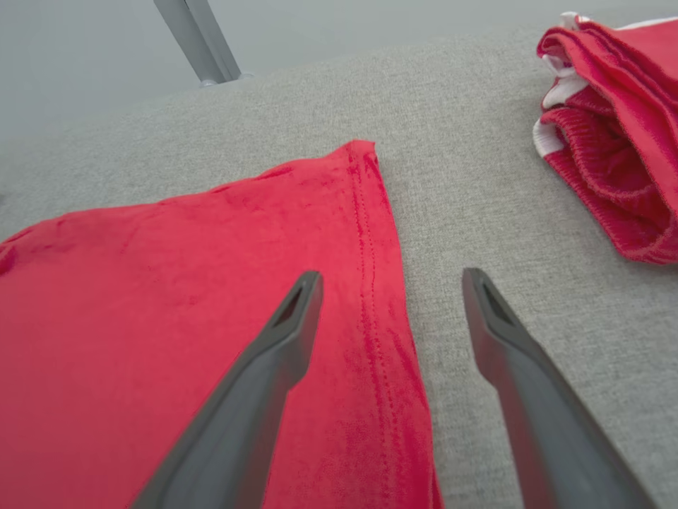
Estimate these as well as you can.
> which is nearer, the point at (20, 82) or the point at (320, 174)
It looks like the point at (320, 174) is nearer.
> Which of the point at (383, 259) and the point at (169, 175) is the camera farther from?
The point at (169, 175) is the more distant one.
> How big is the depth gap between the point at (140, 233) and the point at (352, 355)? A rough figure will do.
The point at (140, 233) is 0.06 m farther back.
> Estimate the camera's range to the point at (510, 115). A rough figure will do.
Approximately 0.19 m.
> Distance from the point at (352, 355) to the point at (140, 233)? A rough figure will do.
About 0.13 m apart.
